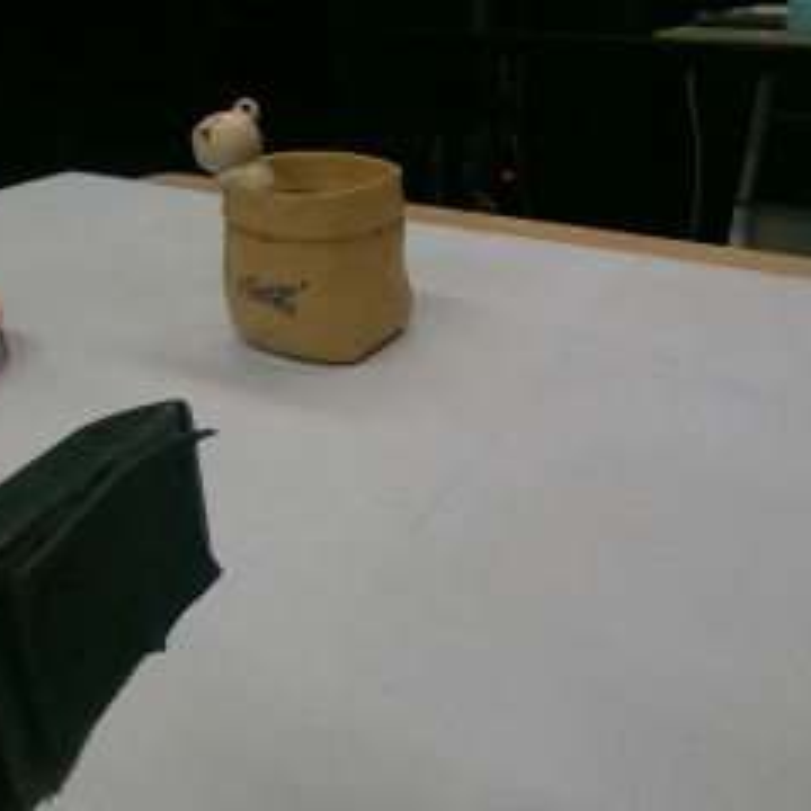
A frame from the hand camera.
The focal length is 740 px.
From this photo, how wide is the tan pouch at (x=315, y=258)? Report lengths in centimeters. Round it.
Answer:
Edge to edge, the tan pouch at (x=315, y=258) spans 8 centimeters.
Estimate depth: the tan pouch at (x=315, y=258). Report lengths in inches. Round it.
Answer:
The z-distance from the camera to the tan pouch at (x=315, y=258) is 12 inches.
